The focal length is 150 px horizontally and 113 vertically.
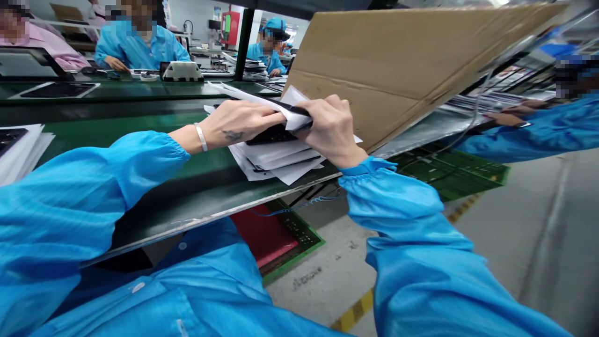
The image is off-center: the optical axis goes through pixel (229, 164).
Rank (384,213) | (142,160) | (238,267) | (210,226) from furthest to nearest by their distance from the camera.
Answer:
(210,226), (238,267), (384,213), (142,160)

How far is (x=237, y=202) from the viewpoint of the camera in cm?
27.1

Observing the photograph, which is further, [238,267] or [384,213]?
[238,267]

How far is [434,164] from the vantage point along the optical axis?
40.43 inches

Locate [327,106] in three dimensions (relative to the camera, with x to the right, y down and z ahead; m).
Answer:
(0.136, -0.107, 0.206)

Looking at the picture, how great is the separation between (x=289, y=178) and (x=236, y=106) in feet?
0.736

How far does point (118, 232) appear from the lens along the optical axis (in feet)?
0.680

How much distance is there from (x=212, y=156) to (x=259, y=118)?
201mm

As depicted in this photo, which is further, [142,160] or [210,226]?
[210,226]

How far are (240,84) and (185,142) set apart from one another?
1121 millimetres

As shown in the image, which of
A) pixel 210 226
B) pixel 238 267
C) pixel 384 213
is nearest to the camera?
pixel 384 213

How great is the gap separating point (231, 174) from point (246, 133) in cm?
15.5

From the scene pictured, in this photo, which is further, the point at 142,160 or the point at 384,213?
the point at 384,213

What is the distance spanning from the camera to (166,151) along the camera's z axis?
174 mm

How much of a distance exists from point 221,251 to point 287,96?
22.10 inches

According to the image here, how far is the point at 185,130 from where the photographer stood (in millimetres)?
199

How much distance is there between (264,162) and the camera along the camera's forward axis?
0.266 meters

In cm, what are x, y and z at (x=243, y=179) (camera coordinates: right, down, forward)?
(2.9, 4.2, 32.0)

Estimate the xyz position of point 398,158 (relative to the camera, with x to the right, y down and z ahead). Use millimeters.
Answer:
(1247, -62, 1093)

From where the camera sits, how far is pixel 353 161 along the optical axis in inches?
9.26

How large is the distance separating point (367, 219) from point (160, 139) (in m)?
0.375

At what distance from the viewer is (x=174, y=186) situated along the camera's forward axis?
285 mm

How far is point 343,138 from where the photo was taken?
215 mm
